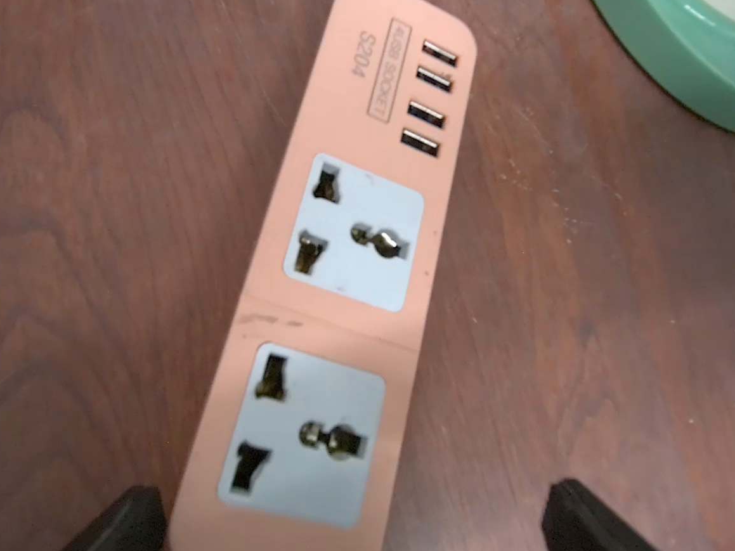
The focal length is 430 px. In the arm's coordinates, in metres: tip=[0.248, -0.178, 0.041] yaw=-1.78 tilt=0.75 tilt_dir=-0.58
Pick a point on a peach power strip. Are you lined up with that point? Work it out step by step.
Peach power strip: pixel (284, 498)
Going straight down, the gripper lands at: (356, 485)
Error right in the picture ≈ -0.017 m
Error up in the picture ≈ -0.002 m
Picture right, in the arm's axes = (cos(yaw), sin(yaw)) = (cos(-1.78), sin(-1.78)) = (-0.208, -0.978)
Picture up, in the arm's axes = (-sin(yaw), cos(yaw)) = (0.978, -0.208)
Move = error right × picture right + error up × picture up = -0.017 × (-0.208, -0.978) + (-0.002) × (0.978, -0.208) = (0.002, 0.017) m
Target = tip + move = (0.248, -0.178) + (0.002, 0.017) = (0.250, -0.161) m
Length of the move = √(0.002² + 0.017²) = 0.017 m
Lined up (within 0.02 m)? 0.017 < 0.02, so yes
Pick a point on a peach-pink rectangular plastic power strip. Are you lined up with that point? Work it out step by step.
Peach-pink rectangular plastic power strip: pixel (385, 99)
Going straight down, the gripper lands at: (356, 485)
Error right in the picture ≈ 0.009 m
Error up in the picture ≈ 0.094 m
Picture right, in the arm's axes = (cos(yaw), sin(yaw)) = (cos(-1.78), sin(-1.78)) = (-0.208, -0.978)
Picture up, in the arm's axes = (-sin(yaw), cos(yaw)) = (0.978, -0.208)
Move = error right × picture right + error up × picture up = 0.009 × (-0.208, -0.978) + 0.094 × (0.978, -0.208) = (0.090, -0.028) m
Target = tip + move = (0.248, -0.178) + (0.090, -0.028) = (0.338, -0.206) m
Length of the move = √(0.090² + (-0.028)²) = 0.094 m
Lined up (within 0.02 m)? 0.094 ≥ 0.02, so no
